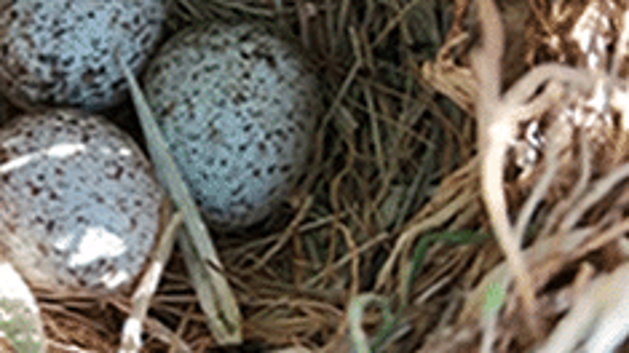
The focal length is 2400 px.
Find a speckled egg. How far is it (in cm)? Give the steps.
Pixel: (234, 116)
Edges: (215, 25), (258, 220)
Apparent span = √((258 - 215)² + (220 - 25)²) = 200 px
True span ≈ 1.9 cm
Depth = focal length · true span / apparent span = 2400 · 1.9 / 200 = 22.8 cm
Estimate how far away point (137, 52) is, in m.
0.236
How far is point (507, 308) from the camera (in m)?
0.184
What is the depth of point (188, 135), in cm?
23.2
